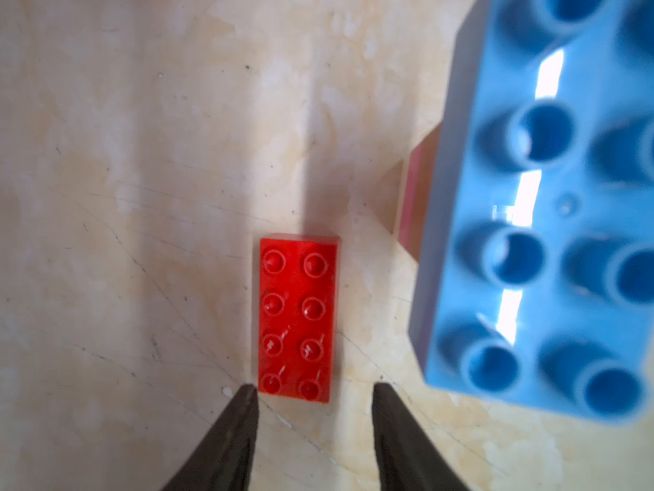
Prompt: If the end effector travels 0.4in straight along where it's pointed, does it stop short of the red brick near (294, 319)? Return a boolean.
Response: true

